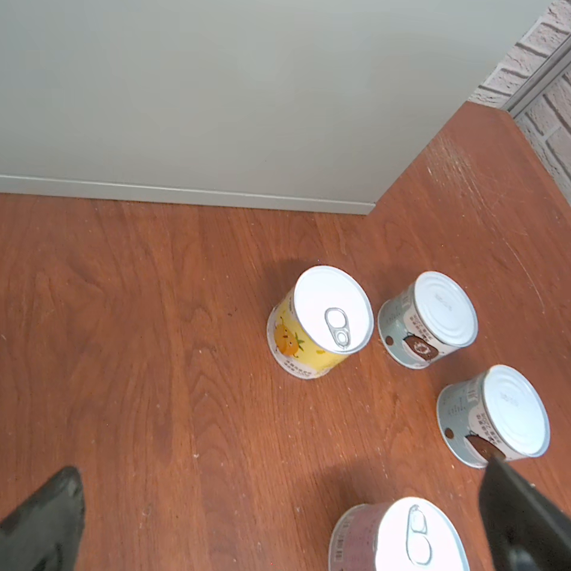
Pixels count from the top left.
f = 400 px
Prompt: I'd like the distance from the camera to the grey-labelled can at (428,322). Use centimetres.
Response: Its depth is about 37.3 cm.

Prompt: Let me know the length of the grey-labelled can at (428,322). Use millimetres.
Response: Maybe 96 mm.

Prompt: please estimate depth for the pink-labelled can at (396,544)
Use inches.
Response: Somewhere near 10.4 in.

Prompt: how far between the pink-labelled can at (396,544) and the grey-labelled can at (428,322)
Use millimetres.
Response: Approximately 171 mm.

